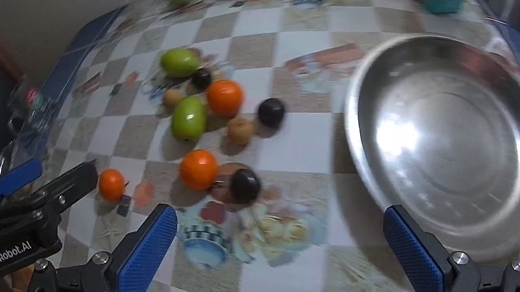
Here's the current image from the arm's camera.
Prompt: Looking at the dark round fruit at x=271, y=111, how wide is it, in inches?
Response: 1.0 in

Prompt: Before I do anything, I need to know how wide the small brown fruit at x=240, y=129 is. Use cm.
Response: 2.5 cm

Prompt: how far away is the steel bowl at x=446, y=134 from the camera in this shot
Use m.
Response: 0.198 m

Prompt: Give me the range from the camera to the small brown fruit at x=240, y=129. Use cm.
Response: 21.9 cm

